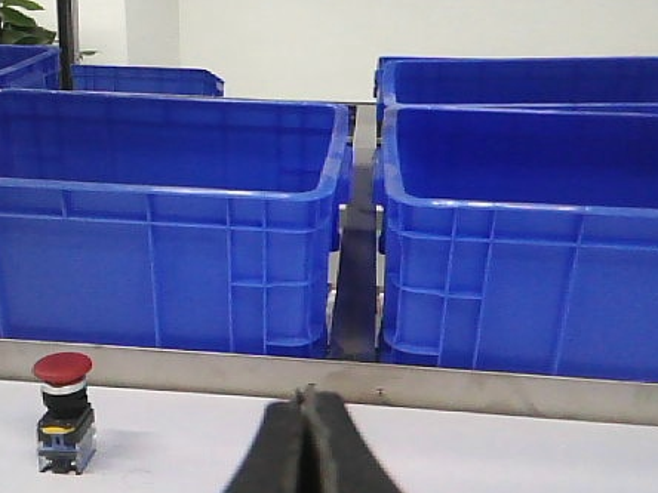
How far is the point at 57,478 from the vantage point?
0.481m

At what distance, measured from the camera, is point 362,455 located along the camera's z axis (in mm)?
94

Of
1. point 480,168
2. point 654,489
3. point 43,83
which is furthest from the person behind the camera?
point 43,83

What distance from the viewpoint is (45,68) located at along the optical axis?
107.3 centimetres

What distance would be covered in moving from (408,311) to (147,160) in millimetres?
417

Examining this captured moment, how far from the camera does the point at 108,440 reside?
1.743 ft

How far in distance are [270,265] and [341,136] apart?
186mm

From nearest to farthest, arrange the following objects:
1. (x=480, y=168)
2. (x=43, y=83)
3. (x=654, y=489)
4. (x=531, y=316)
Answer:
(x=654, y=489) → (x=531, y=316) → (x=480, y=168) → (x=43, y=83)

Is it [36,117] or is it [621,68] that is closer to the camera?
[36,117]

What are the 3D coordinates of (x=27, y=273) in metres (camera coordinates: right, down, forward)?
(-0.250, 0.022, 0.595)

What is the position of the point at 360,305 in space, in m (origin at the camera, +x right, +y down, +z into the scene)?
(0.030, 0.056, 0.689)

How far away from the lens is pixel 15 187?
22.07 inches

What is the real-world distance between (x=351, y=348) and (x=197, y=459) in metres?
0.167

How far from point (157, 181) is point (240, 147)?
0.110 metres

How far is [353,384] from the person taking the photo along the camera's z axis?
23.63 inches

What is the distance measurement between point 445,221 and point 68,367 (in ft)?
0.941

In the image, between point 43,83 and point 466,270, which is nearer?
point 466,270

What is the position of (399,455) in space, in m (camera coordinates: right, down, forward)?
(0.051, 0.152, 0.533)

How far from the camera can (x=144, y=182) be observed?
866 mm

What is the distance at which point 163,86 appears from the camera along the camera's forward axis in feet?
7.095

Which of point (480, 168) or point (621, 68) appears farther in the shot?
point (621, 68)

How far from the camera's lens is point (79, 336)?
61.7 cm

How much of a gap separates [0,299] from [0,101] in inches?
12.93
